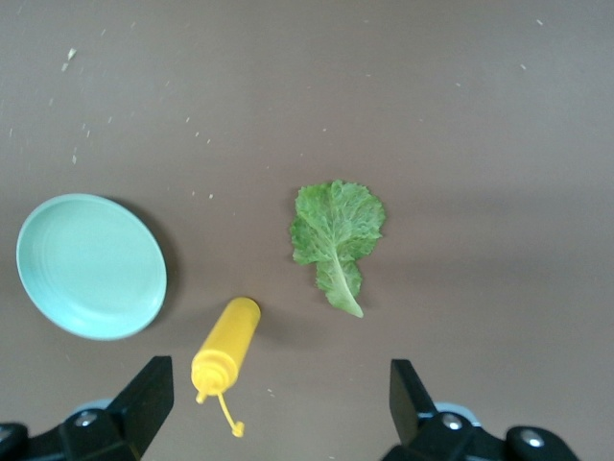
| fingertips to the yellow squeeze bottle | 22.7 centimeters |
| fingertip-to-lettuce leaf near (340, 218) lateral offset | 5.0 centimeters right |
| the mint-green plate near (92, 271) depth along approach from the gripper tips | 33.9 centimeters |
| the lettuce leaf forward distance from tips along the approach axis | 29.2 centimeters |
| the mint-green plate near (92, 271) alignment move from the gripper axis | 28.2 centimeters left; 3.3 centimeters down |
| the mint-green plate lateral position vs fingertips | 28.2 centimeters left |
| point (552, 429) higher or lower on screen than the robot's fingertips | lower |
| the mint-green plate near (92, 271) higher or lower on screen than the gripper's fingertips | higher |
